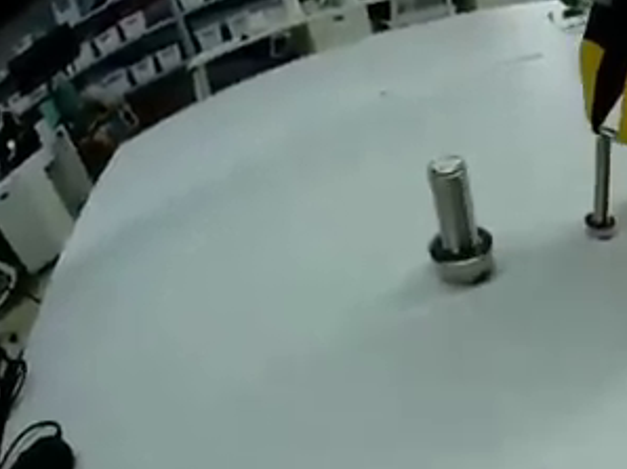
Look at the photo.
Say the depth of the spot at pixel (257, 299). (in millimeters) Depth: 296 mm.
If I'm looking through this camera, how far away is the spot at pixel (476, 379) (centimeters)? I'd estimate 18.3 cm.
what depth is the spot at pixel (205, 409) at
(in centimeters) It's roughly 23.3 cm from the lens.
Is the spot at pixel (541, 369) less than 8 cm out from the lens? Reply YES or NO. NO
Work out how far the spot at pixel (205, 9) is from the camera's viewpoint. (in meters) It's 4.945 m away.
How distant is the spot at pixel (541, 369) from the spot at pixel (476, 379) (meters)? ~0.031 m
